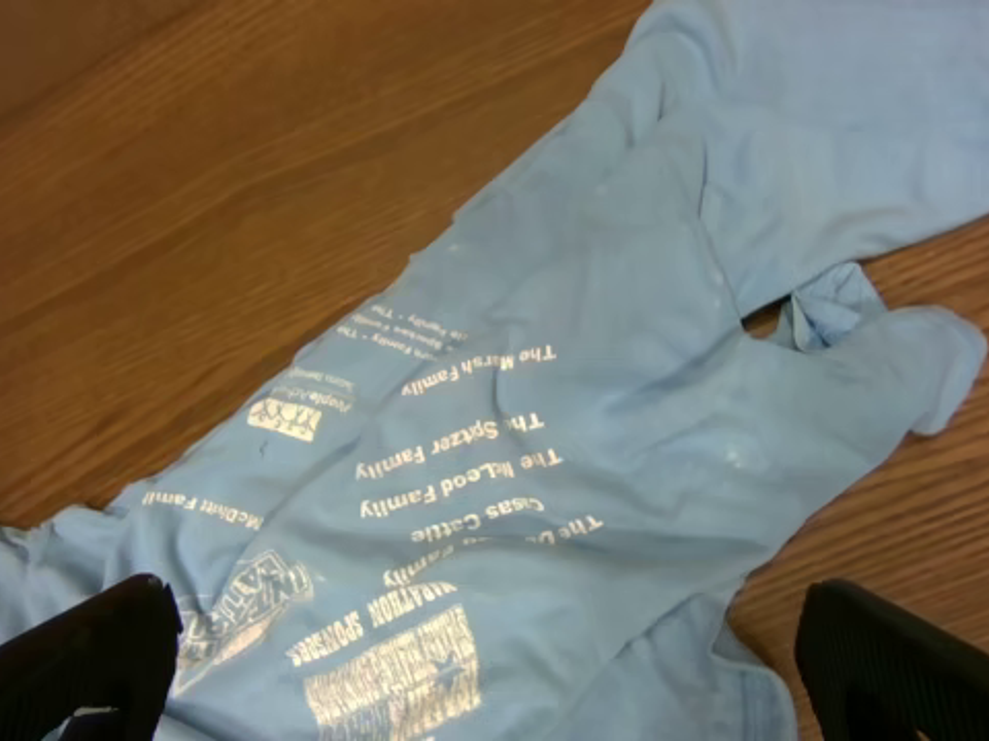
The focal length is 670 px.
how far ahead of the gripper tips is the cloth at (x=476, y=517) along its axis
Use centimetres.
19.8 centimeters

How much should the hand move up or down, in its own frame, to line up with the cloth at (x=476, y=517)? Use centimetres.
Down: 13.4 centimeters

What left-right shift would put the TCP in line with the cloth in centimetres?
Left: 0.6 centimeters

